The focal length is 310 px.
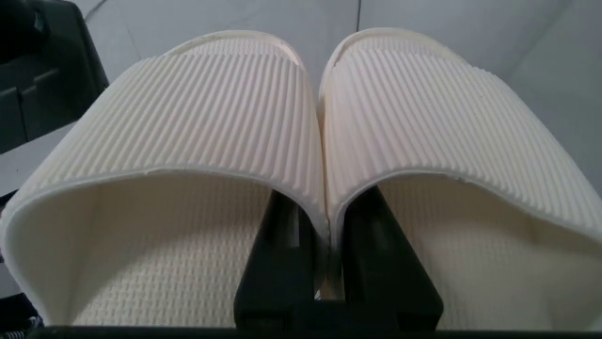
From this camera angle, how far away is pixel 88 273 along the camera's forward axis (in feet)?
0.376

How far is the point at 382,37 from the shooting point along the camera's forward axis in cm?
17.3

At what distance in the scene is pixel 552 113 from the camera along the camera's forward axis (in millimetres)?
286

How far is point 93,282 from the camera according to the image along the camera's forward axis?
11.2 cm

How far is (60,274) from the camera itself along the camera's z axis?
110 millimetres

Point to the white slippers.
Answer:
[216,122]

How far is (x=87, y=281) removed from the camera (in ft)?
0.373

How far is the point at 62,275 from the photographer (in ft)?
0.361
